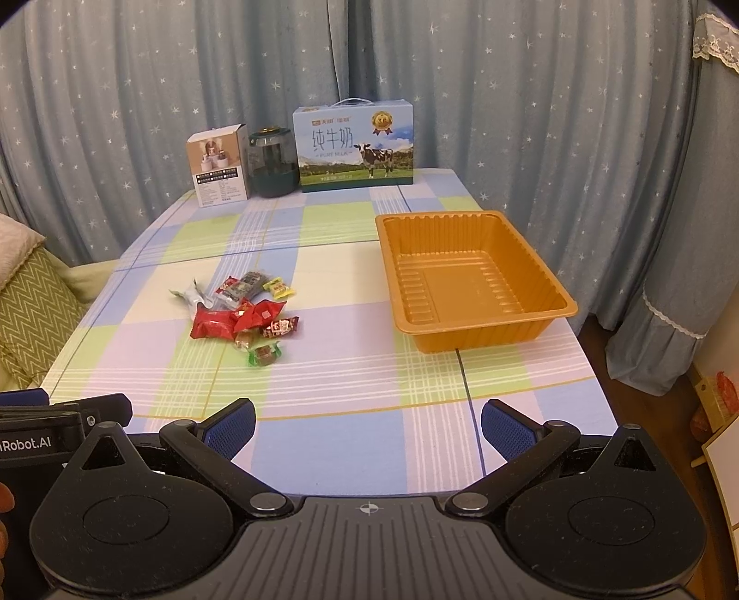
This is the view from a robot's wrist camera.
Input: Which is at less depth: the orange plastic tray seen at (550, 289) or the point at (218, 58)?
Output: orange plastic tray seen at (550, 289)
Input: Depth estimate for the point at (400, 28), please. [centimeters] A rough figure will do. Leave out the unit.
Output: 68
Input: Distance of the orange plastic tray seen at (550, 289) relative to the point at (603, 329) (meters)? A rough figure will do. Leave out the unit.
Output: 1.40
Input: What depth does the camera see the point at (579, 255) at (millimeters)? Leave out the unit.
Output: 1147
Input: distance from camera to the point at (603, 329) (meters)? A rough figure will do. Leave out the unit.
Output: 1.42
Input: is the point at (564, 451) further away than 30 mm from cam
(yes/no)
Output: Yes.
